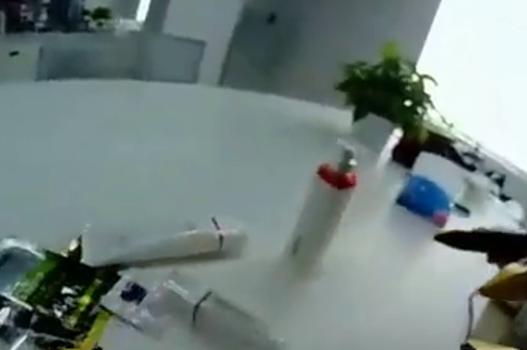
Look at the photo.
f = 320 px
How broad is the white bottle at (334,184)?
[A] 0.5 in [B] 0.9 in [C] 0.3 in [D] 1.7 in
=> [D]
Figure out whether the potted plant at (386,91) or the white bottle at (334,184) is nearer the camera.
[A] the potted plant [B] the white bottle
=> [B]
